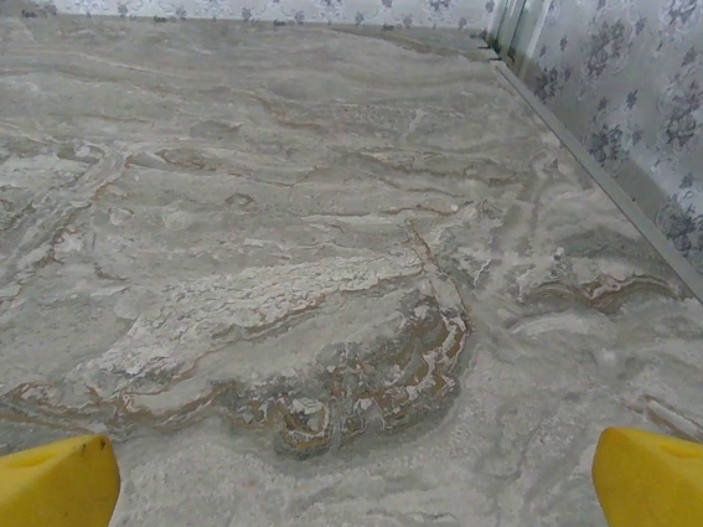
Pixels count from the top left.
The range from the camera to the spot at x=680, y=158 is 14 inches.
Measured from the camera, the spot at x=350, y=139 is 13 inches away.
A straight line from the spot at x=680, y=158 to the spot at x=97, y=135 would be 16 inches long.
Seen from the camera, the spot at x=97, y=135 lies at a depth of 12 inches.
